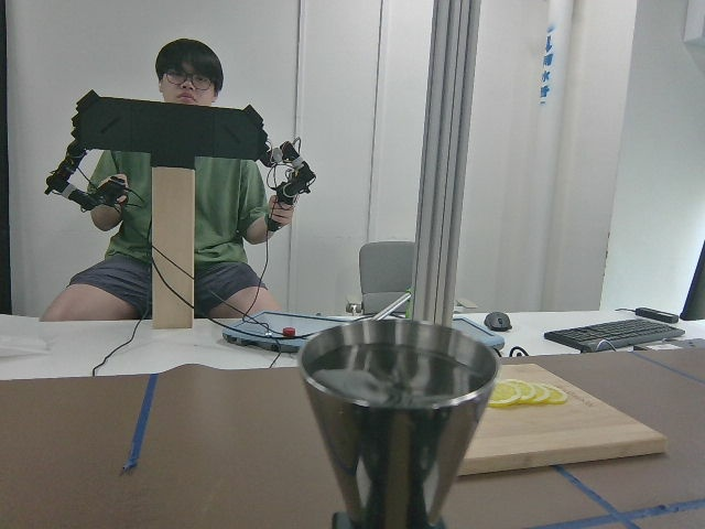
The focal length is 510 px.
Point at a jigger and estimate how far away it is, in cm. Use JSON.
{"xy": [400, 388], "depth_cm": 20.2}
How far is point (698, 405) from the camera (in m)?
0.681
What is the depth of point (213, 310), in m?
1.530
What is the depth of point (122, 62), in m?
2.316
